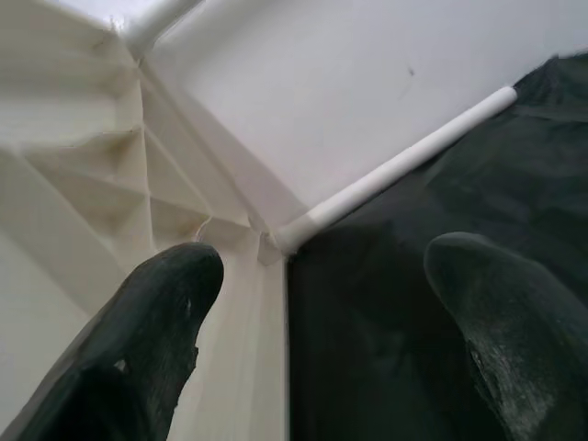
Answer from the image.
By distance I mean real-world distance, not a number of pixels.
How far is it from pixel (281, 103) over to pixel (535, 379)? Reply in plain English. In the real scene, pixel (281, 103) and pixel (535, 379) are separated by 504 millimetres, point to point.
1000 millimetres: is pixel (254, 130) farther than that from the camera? no
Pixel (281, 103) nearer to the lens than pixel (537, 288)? no
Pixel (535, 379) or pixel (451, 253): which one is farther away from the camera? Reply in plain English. Comparing pixel (535, 379) with pixel (451, 253), the object at greater depth is pixel (451, 253).
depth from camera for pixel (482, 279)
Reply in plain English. The distance from the camera to pixel (482, 279) is 76 millimetres.
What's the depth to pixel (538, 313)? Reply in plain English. Relative to the camera, pixel (538, 313) sits at a depth of 63 millimetres.
